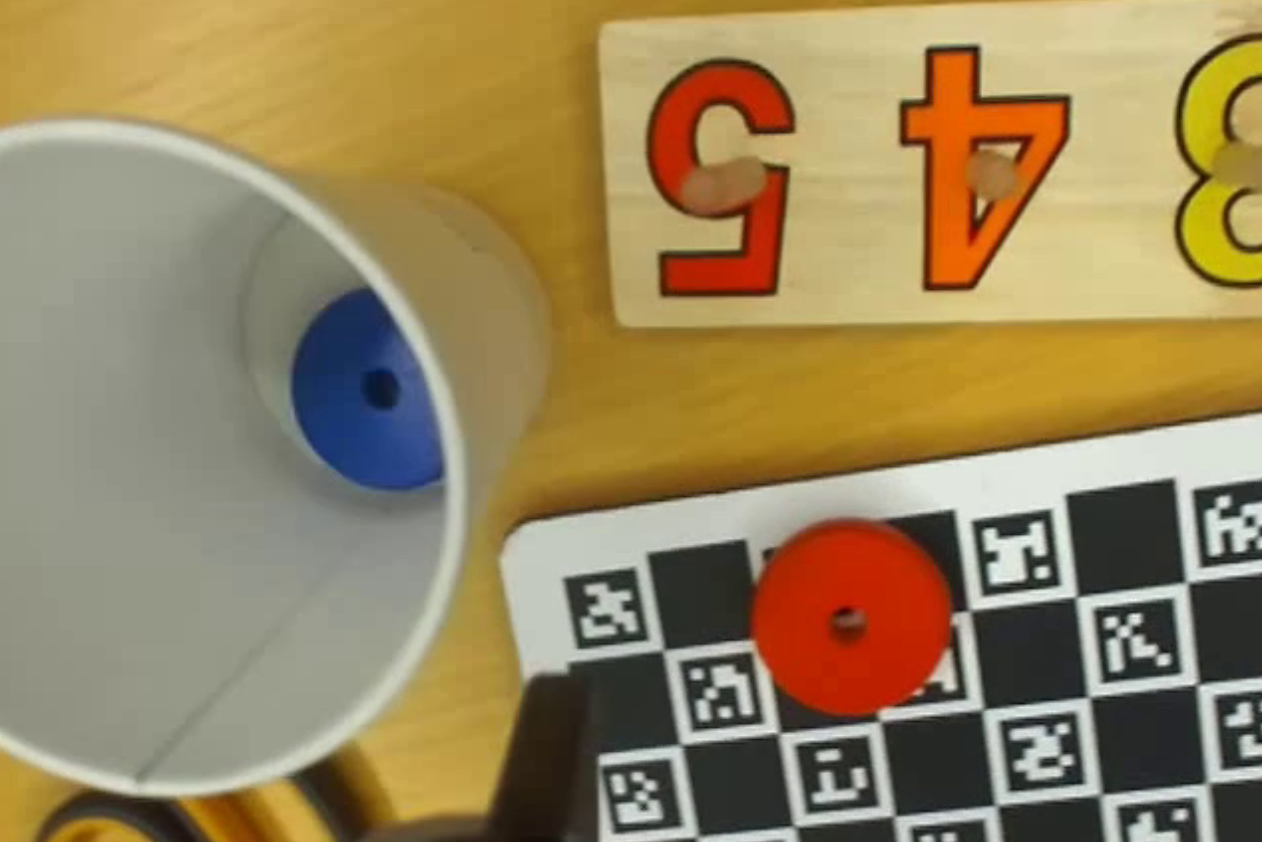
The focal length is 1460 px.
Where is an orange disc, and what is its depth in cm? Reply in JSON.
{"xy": [856, 590], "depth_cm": 27.0}
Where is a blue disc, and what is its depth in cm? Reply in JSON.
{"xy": [361, 385], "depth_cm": 27.2}
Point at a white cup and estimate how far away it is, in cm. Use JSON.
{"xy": [122, 574], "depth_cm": 22.1}
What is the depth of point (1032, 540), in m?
0.273
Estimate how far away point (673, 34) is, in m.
0.252
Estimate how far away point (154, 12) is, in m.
0.272
